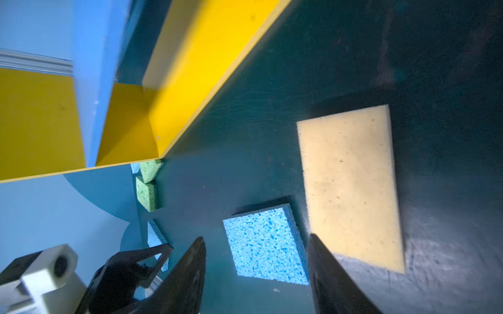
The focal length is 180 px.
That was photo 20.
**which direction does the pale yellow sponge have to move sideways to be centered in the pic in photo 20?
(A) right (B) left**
(B)

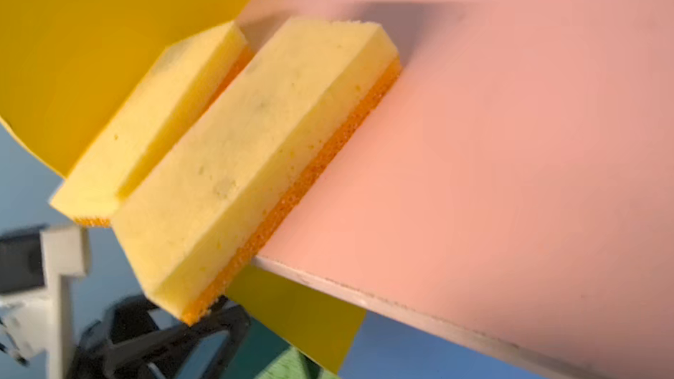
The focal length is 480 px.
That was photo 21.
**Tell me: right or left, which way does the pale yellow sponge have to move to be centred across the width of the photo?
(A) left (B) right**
(B)

